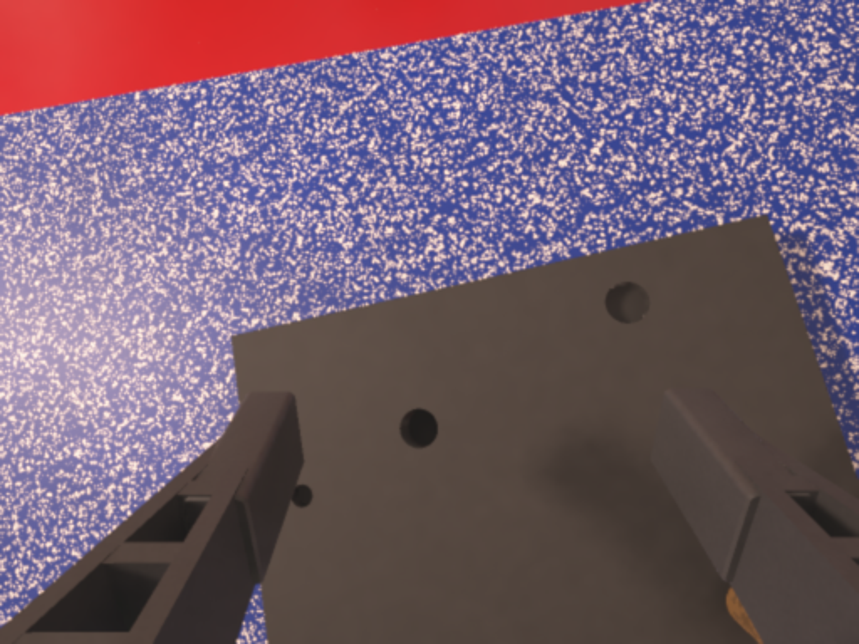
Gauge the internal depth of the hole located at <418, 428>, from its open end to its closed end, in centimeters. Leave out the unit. 1.6
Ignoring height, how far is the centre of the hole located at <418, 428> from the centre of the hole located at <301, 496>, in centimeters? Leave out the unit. 4.6
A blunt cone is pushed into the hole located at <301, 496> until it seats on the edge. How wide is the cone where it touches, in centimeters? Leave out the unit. 0.8
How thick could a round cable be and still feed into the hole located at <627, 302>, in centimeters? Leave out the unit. 1.4
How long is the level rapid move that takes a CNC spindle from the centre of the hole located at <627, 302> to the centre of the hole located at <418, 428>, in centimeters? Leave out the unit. 8.0
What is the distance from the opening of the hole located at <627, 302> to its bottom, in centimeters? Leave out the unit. 0.6
